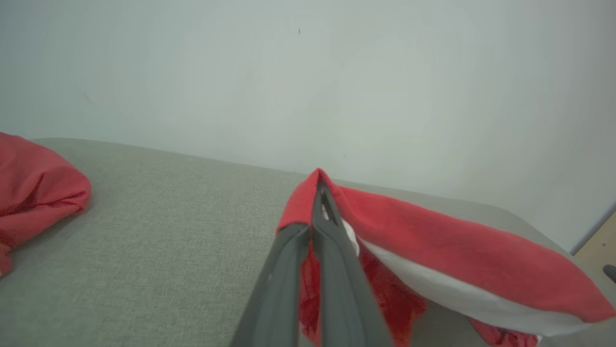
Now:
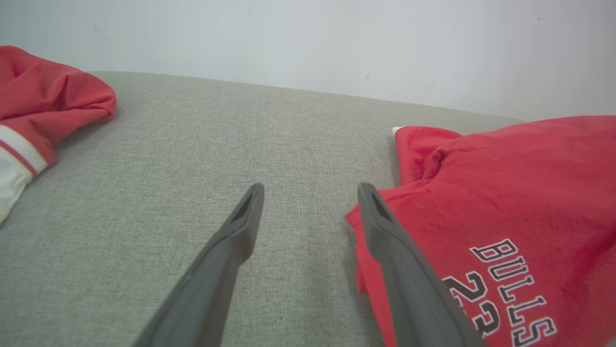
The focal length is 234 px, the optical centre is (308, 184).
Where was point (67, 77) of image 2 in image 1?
[43, 174]
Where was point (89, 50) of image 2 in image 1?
[73, 111]
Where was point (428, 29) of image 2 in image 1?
[397, 122]
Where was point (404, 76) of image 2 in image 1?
[376, 159]
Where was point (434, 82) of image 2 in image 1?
[402, 165]
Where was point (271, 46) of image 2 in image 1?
[256, 125]
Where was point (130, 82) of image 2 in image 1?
[109, 161]
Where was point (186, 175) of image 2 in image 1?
[152, 292]
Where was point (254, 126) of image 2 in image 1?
[231, 225]
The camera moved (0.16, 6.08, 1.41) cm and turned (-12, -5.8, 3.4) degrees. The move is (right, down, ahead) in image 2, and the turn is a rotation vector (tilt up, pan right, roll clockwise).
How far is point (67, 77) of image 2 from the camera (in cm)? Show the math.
Match in image 1: (43, 174)
Lens distortion: too large to triangulate
Depth: about 20.4 cm
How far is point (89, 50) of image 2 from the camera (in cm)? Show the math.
Match in image 1: (73, 111)
Lens distortion: too large to triangulate
Depth: about 48.5 cm
